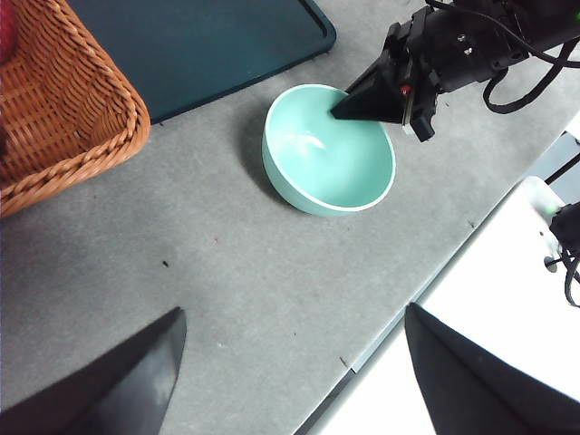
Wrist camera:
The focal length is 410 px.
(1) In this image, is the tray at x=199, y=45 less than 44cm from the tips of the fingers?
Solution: yes
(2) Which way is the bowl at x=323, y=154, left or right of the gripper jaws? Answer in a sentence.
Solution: To line up with the bowl at x=323, y=154, the gripper must shift right.
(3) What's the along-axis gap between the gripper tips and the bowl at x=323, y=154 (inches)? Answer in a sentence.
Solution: To be level with the bowl at x=323, y=154, the gripper must still advance 11.5in.
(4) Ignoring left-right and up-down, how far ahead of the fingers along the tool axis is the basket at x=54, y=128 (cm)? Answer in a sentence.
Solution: The basket at x=54, y=128 lies ahead of the gripper tips, along the gripper axis, by 20.3cm.
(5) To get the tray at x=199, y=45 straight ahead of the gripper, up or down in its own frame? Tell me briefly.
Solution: Move up.
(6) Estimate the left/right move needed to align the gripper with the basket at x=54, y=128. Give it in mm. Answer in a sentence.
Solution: I need to move sideways to line up with the basket at x=54, y=128, and the move is 179mm to the left.
